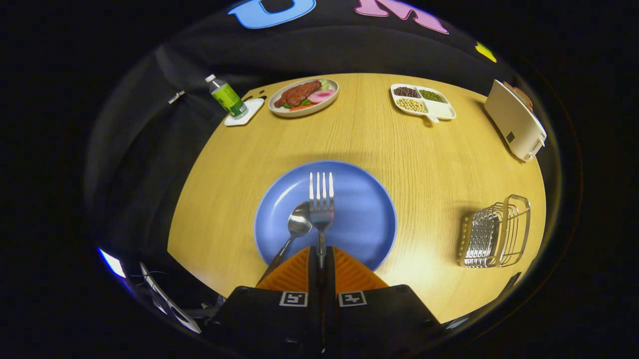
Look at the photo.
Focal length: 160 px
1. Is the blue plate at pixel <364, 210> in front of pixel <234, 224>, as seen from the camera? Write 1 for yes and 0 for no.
1
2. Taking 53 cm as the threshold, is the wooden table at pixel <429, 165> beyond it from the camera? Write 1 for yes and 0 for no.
0
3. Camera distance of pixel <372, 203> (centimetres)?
Around 22.7 cm.
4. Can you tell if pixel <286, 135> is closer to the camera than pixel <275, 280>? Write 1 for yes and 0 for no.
0
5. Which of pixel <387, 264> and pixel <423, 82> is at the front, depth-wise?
Pixel <387, 264>.
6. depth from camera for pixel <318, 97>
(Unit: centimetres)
Around 37.7 cm.
